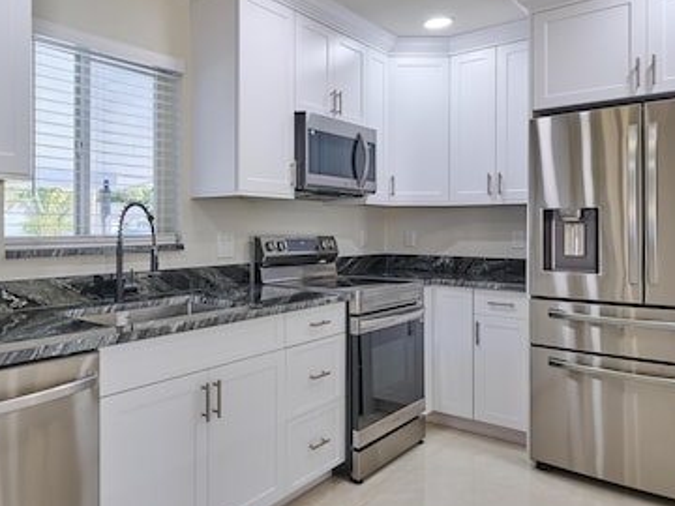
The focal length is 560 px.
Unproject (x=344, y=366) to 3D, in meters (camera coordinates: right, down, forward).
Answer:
(0.02, 0.55, 2.78)

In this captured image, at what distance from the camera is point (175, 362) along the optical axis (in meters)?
1.87

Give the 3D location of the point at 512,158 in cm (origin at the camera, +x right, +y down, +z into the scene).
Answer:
(104, -58, 353)

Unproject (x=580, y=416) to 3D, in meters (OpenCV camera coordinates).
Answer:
(1.17, 0.79, 2.94)

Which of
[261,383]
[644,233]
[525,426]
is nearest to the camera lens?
[261,383]

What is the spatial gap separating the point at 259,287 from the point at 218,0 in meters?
1.46

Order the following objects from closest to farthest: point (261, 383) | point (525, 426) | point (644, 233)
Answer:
point (261, 383) < point (644, 233) < point (525, 426)

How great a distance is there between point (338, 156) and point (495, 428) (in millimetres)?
1875

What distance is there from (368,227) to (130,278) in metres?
2.12

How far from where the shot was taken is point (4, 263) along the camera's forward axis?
6.60 ft

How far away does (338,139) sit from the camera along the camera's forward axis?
10.2 ft

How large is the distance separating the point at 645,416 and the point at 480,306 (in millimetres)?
967

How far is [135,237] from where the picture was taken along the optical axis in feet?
8.34

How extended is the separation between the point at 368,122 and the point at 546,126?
40.8 inches

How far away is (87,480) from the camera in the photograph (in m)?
1.61

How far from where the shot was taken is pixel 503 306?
3.35m

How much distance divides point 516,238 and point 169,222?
2.29 metres

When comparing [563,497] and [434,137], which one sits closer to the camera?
[563,497]

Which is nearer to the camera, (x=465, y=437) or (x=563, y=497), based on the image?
(x=563, y=497)

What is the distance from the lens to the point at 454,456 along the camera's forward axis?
128 inches

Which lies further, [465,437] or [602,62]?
[465,437]

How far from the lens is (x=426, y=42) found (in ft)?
12.3

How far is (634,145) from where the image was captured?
2.71m
